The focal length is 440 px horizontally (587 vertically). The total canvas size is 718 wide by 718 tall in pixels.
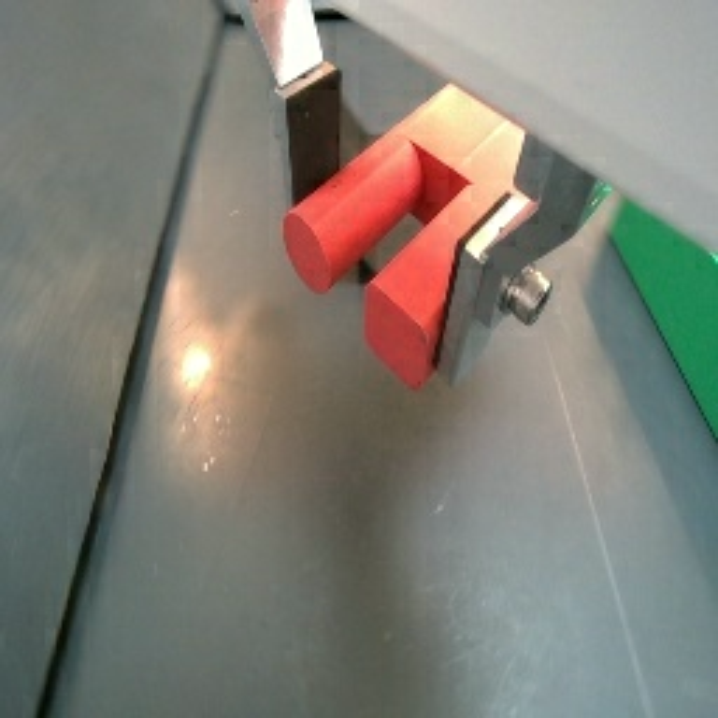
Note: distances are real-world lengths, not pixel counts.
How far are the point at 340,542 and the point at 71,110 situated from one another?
10.66 inches

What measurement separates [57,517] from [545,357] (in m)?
0.265

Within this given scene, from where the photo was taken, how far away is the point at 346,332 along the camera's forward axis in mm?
272

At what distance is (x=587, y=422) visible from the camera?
0.786ft

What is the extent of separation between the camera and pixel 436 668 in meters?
0.188

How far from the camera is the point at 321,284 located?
164 mm

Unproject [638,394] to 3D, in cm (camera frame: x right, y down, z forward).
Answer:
(16.3, 1.4, 24.7)

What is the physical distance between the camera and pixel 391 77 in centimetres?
40.7

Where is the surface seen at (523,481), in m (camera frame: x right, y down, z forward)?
(0.089, 0.046, 0.225)

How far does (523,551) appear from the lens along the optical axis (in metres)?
0.209

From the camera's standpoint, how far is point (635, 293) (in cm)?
28.0

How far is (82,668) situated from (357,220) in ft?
0.615

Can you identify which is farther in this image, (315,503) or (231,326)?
(231,326)

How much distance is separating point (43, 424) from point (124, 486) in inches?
1.74

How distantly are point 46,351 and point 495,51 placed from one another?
0.791ft

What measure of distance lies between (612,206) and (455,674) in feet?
0.891

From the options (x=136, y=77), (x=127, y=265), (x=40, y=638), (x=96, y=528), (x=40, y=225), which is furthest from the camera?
(x=136, y=77)

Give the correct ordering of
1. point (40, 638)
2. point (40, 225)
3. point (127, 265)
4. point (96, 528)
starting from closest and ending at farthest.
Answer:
1. point (40, 638)
2. point (96, 528)
3. point (40, 225)
4. point (127, 265)

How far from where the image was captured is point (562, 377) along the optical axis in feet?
0.831

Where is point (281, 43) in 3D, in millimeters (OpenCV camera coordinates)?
(-22, -78, 143)

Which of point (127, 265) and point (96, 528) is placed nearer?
point (96, 528)

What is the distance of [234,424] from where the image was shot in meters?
0.245

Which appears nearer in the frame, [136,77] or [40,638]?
[40,638]
